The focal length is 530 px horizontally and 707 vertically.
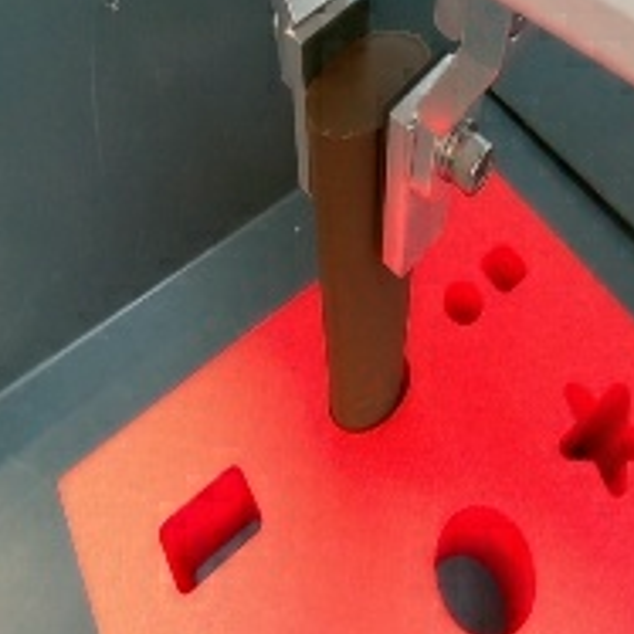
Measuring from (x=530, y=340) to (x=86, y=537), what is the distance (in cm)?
18.8

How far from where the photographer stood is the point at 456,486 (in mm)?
200

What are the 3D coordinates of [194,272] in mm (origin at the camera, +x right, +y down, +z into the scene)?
(-72, -20, 318)

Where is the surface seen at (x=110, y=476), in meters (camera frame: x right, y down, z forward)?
(-0.082, 0.047, 0.213)

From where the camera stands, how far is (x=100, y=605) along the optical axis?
7.55 inches

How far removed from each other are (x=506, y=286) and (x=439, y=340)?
5.0cm

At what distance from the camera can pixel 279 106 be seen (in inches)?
12.28

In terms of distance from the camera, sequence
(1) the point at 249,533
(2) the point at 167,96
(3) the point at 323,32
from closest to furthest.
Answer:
(3) the point at 323,32 → (1) the point at 249,533 → (2) the point at 167,96

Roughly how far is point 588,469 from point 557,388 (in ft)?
0.090

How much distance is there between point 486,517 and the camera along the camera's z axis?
0.201 metres

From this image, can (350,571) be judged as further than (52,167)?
No

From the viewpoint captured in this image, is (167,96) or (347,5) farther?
(167,96)

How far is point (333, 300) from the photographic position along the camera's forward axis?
0.160m

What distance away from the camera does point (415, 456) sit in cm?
20.6

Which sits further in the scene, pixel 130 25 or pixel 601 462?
pixel 130 25

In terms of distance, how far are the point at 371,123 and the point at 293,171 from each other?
221 millimetres

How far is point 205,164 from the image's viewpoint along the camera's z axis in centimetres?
30.3

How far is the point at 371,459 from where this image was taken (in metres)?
0.207

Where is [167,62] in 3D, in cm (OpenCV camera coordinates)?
(-7.6, -9.8, 27.2)

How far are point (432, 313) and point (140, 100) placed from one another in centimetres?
16.8

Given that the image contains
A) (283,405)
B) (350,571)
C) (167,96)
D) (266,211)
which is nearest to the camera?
(350,571)

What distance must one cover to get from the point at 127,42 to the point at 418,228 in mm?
192

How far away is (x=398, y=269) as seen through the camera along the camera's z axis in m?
0.138
